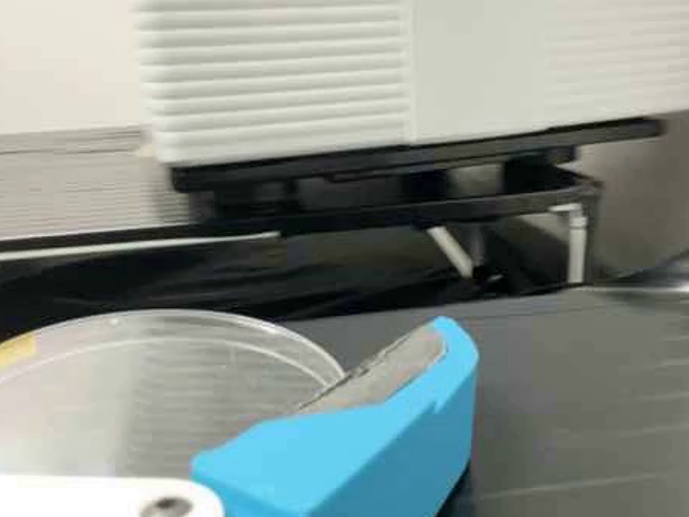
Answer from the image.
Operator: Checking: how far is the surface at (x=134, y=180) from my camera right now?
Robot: about 22.3 in
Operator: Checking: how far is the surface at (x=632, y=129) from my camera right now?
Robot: about 15.7 in
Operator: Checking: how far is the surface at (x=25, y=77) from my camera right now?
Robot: about 42.1 in
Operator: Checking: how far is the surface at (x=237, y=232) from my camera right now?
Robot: about 16.5 in
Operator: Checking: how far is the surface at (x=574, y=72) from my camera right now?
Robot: about 14.6 in
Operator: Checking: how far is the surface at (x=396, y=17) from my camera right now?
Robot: about 13.5 in
